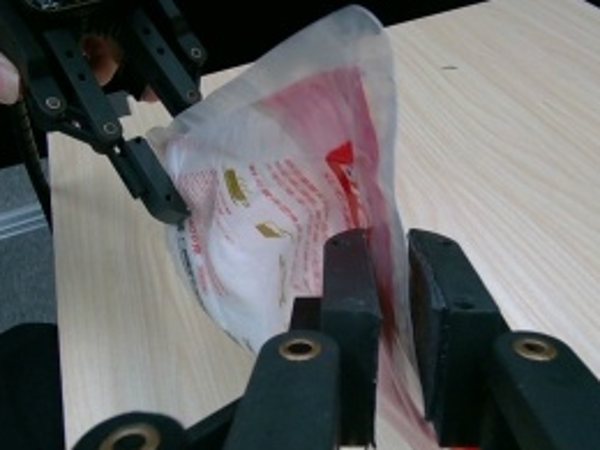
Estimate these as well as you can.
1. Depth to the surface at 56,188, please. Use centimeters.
42.8 centimeters or so.
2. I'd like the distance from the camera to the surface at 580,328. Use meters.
0.278 meters from the camera.
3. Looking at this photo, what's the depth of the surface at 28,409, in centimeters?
Roughly 36.8 centimeters from the viewpoint.
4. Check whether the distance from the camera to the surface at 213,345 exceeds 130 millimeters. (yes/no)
Yes
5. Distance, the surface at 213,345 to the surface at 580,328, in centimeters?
I get 21.7 centimeters.
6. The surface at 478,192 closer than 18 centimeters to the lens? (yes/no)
No
